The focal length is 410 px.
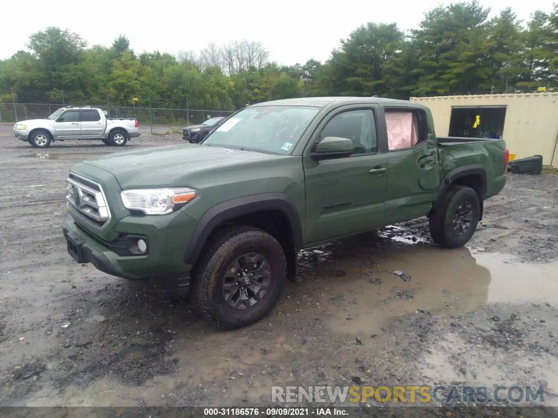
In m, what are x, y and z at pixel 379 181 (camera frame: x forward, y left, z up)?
(4.36, -1.09, 0.29)

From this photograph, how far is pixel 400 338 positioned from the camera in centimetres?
340

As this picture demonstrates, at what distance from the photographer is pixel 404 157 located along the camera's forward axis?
4.62 metres

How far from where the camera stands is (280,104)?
4.63 meters

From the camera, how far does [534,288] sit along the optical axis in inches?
175

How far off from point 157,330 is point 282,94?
51.0m

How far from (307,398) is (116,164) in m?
2.38

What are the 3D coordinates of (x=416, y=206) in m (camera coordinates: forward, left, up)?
(4.90, -1.66, 0.03)

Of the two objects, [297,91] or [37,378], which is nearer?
[37,378]

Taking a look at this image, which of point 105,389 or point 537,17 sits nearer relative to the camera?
point 105,389

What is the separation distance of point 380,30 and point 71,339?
42.4 metres

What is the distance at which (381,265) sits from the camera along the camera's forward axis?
5051 millimetres

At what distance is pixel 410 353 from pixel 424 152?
8.39 feet

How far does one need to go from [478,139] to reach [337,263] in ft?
9.47

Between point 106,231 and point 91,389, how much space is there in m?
1.11

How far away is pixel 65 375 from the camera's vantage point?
2840mm

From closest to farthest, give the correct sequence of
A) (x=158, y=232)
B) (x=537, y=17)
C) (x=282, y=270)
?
(x=158, y=232) → (x=282, y=270) → (x=537, y=17)

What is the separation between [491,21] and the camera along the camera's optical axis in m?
33.7

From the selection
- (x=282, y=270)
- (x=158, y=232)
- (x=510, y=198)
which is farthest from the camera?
(x=510, y=198)

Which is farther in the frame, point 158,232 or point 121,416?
point 158,232

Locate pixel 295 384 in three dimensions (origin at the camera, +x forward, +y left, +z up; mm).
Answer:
(2814, -114, -1219)

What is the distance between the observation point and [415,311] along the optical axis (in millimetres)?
3896

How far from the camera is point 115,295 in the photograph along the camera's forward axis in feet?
13.3
